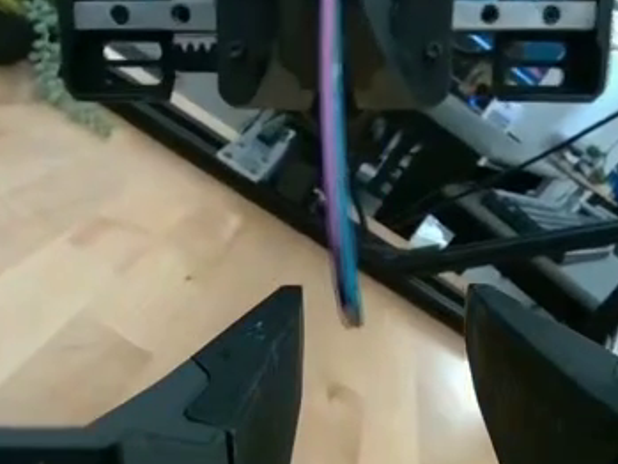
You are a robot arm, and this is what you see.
Give me the depth of the point at (585, 259). A rough figure will do. roughly 0.83 m
Could you estimate how much farther the point at (517, 255) is from the camera than the point at (36, 294)? A rough figure will do. roughly 0.26 m
Quick check: how far is the point at (298, 365) from the point at (45, 310)? A rough figure will do. roughly 0.26 m
I'm checking: the point at (236, 408) further than 0.1 m from the camera? no
Let me know the depth of the point at (45, 310). A rough figure will do. roughly 0.32 m
I'd like the distance from the camera to the point at (298, 365). A rough figure will do. roughly 0.10 m
